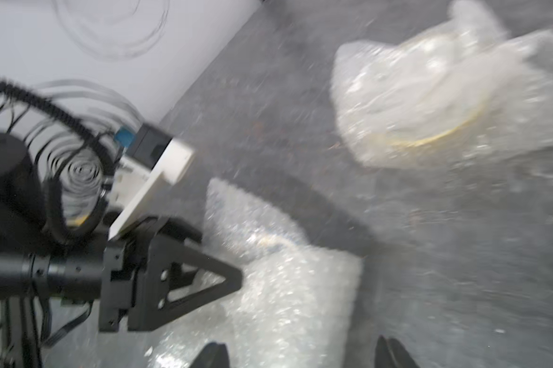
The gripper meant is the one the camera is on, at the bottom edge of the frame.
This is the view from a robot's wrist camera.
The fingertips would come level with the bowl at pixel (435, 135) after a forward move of 18.0 cm.
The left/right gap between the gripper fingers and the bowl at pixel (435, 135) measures 10.6 cm to the right.
